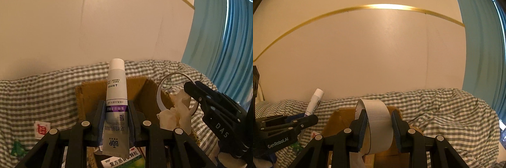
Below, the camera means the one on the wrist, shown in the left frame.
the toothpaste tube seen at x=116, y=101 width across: 2 cm
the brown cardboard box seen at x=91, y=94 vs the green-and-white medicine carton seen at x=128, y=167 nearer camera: the green-and-white medicine carton
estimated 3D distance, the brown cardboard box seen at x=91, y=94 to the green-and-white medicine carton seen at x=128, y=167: 22 cm
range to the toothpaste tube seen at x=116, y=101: 11 cm
